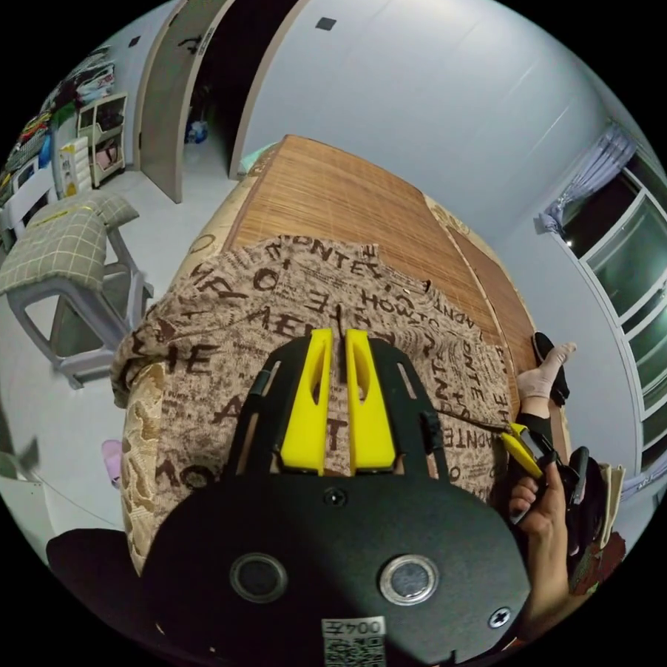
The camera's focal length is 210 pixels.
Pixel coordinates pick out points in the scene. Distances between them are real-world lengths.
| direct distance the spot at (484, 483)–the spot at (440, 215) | 128.0 cm |
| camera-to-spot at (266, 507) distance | 4.3 cm |
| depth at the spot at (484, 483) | 29.4 cm |
